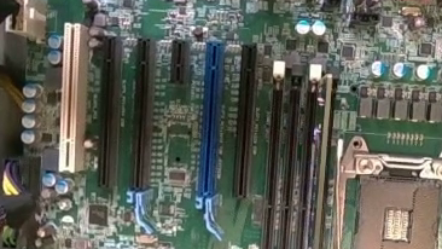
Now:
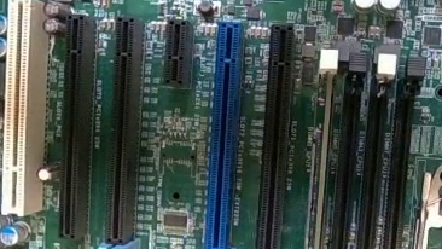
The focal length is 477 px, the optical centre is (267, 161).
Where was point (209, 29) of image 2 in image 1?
[200, 46]
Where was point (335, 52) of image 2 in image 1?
[283, 63]
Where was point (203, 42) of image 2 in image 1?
[196, 55]
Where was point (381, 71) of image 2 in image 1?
[312, 75]
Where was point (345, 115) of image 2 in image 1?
[291, 104]
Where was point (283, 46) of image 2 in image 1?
[250, 58]
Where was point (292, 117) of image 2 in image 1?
[256, 105]
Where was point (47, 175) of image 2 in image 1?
[90, 144]
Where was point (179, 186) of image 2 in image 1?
[179, 152]
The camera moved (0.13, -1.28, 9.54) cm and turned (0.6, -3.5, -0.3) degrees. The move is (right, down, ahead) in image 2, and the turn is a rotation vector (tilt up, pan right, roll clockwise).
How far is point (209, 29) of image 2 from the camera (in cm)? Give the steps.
In image 1: (200, 46)
Lens distortion: small
Without the rotation = (200, 46) rotated by (-0.6, 3.5, 0.3) degrees = (230, 52)
Disparity in y = 52 - 29 = 23 px
Pixels from centre = 52 - 161 = -109 px
Depth = (focal length * move down - pixels from centre * move ahead) / disparity = (477 * (-1.28) - (-109) * 9.54) / 23 = (-610.56 - (-1039.86)) / 23 = 429.3 / 23 = 18.7 cm
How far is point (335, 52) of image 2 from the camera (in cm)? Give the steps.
In image 1: (283, 63)
Lens distortion: small
Without the rotation = (283, 63) rotated by (-0.6, 3.5, 0.3) degrees = (313, 68)
Disparity in x = 313 - 335 = -22 px
Pixels from centre = 313 - 267 = 46 px
Depth = (focal length * move right - pixels from centre * move ahead) / disparity = (477 * 0.13 - 46 * 9.54) / (-22) = (62.01 - 438.84) / (-22) = -376.83 / (-22) = 17.1 cm
